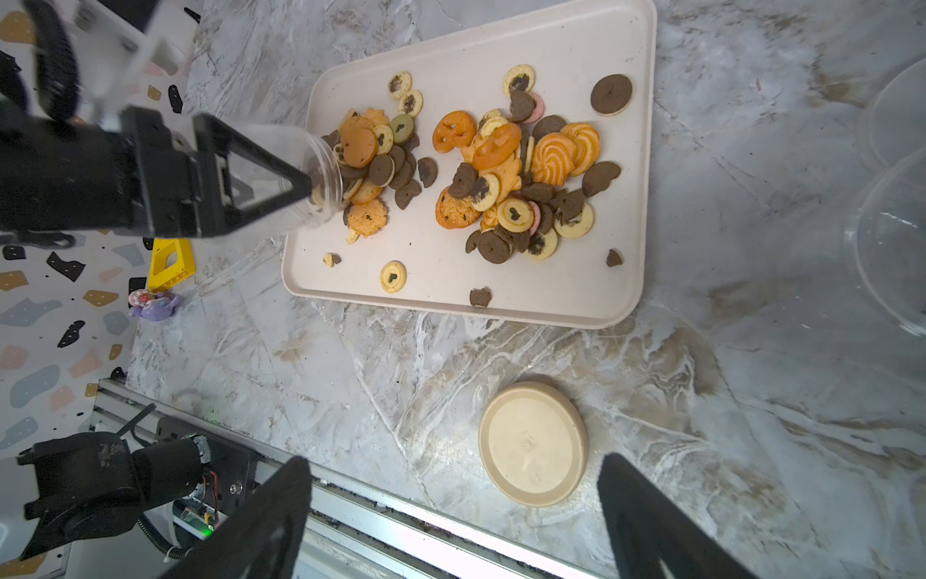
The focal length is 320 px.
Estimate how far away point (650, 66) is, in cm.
25.1
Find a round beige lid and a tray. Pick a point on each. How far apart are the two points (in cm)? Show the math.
Round beige lid: at (532, 429), depth ~ 24.9 cm
Tray: at (580, 41), depth ~ 28.9 cm
Difference in the image plane ~ 31.1 cm
Depth difference = 28.9 - 24.9 = 4.0 cm
Straight-line distance = sqrt(difference in the image plane**2 + depth difference**2) = sqrt(31.1**2 + 4.0**2) = 31.4 cm
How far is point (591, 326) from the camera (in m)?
0.25
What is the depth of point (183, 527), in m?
0.41
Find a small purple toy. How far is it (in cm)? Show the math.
Location: (152, 306)
Opposite edges: (129, 302), (175, 308)
Span in the image = sqrt((175 - 129)**2 + (308 - 302)**2) = 46 px
True span ~ 6.4 cm
Depth = focal length * true span / span in the image = 320 * 6.4 / 46 = 44.5 cm
